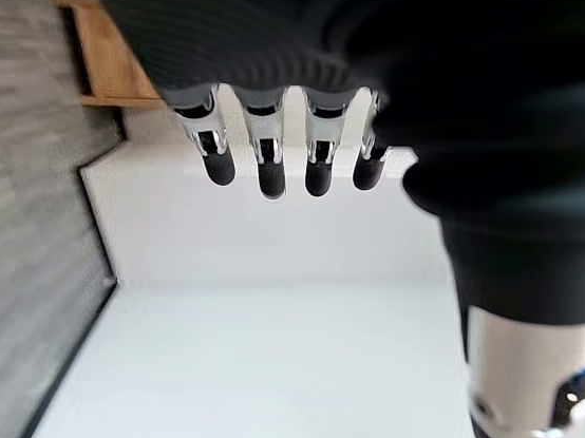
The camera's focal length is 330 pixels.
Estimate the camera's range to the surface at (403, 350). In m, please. The surface at (403, 350) lies at roughly 1.207 meters from the camera.
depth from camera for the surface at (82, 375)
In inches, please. The surface at (82, 375) appears at a camera distance of 44.7 inches.
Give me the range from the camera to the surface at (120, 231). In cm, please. The distance between the lens and the surface at (120, 231) is 144.9 centimeters.
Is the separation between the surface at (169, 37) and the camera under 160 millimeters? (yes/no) Yes.
